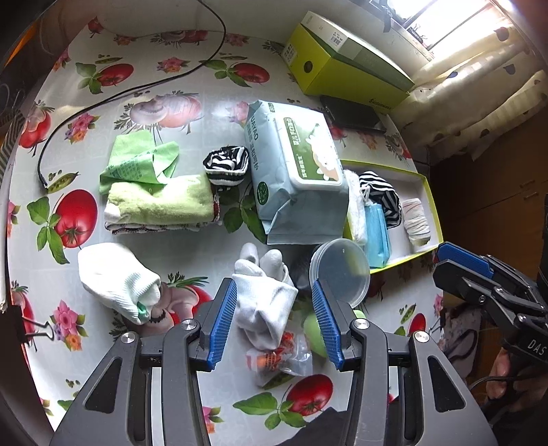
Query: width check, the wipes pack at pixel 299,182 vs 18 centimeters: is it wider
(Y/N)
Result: N
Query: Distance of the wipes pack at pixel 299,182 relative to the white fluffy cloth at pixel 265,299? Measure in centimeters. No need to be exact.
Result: approximately 11 centimeters
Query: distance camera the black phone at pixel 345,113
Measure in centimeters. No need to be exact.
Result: approximately 34 centimeters
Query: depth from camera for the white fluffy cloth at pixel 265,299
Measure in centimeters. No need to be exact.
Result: approximately 17 centimeters
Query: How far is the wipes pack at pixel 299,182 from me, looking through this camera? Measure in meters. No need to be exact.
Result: approximately 0.19 meters
